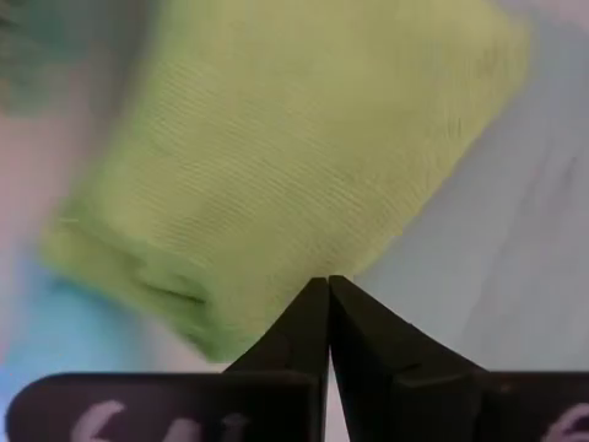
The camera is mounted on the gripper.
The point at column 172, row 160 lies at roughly 13.1 cm from the camera.
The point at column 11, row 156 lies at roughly 16.8 cm from the camera.
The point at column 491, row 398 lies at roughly 3.5 cm from the camera.
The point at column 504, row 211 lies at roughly 14.9 cm from the camera.
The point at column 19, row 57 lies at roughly 16.1 cm from the camera.
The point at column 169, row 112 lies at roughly 12.9 cm from the camera.
